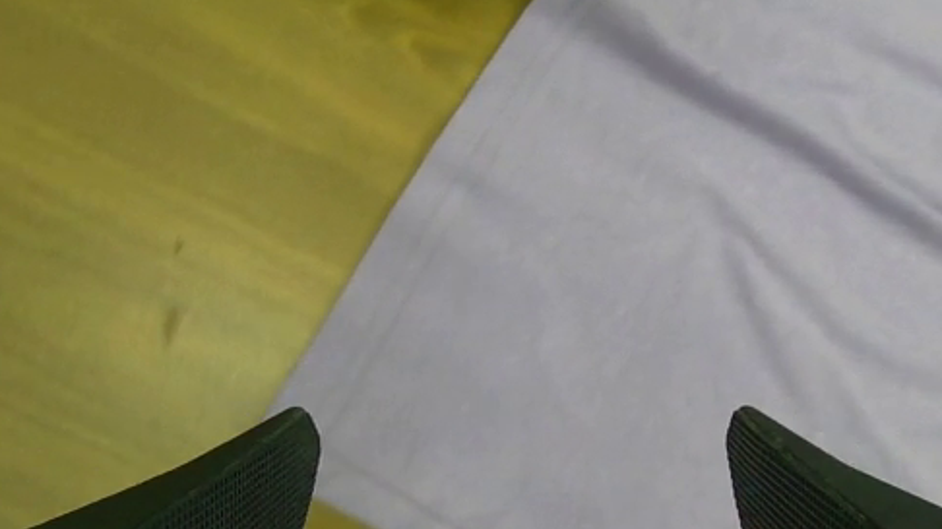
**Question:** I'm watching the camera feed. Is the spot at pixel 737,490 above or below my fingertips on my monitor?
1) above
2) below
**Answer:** 2

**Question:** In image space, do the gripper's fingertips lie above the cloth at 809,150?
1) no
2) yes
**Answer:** 1

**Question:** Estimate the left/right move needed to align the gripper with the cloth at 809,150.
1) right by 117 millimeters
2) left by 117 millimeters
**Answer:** 1

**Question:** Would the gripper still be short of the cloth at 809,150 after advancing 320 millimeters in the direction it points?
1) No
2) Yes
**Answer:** 1

